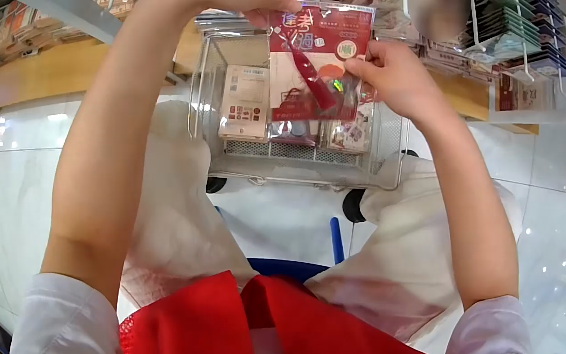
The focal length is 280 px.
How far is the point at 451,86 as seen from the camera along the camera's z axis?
622 mm

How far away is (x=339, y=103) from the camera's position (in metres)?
0.298

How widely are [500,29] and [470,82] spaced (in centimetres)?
37.2

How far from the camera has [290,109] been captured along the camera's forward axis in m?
0.302

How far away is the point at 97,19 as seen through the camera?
239mm

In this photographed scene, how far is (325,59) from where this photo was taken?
0.265 m

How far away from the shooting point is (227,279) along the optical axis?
0.776 feet

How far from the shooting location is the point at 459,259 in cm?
23.5

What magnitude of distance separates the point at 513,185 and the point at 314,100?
0.953 meters

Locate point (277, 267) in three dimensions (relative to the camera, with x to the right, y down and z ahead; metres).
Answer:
(-0.011, 0.170, 0.503)

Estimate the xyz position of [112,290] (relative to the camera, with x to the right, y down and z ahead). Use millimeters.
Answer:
(-141, 89, 181)

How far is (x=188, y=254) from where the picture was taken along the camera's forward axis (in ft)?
0.966

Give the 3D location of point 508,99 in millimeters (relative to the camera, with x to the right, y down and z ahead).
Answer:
(645, -243, 581)

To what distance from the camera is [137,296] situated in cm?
26.7
